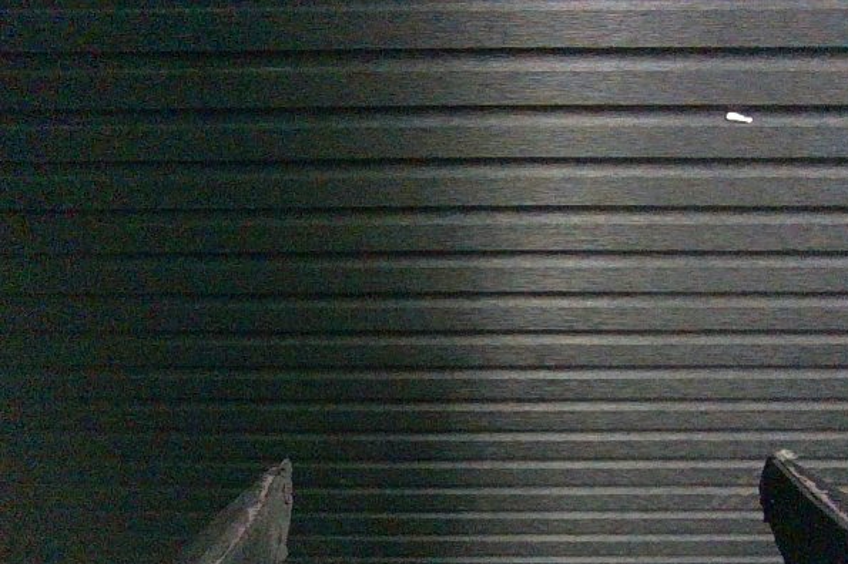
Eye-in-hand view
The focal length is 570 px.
What left/right and up/down correction puts the small white fleck seen at x=740, y=116 dead ahead of the jaws (mm)? 107 mm to the right and 35 mm up, then it's aligned.
How far in front of the tool tip does the small white fleck seen at x=740, y=116 sit along the tool axis, ignoring sideways offset (mm)? Around 192 mm to go.
